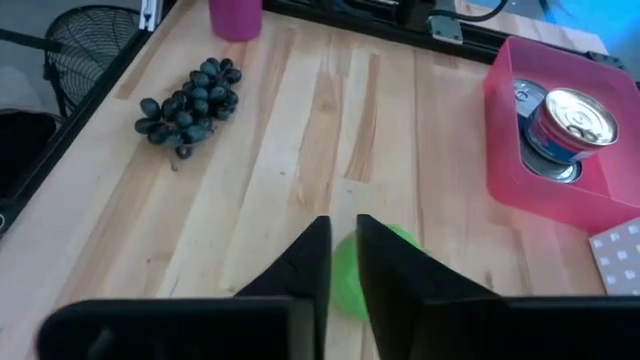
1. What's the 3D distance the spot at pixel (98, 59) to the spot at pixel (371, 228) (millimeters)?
1100
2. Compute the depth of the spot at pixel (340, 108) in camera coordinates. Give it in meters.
0.422
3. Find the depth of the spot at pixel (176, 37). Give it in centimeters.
44.2
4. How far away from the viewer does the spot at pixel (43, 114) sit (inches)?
26.1
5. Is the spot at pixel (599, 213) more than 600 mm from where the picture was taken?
No
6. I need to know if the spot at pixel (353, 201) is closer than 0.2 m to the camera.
No
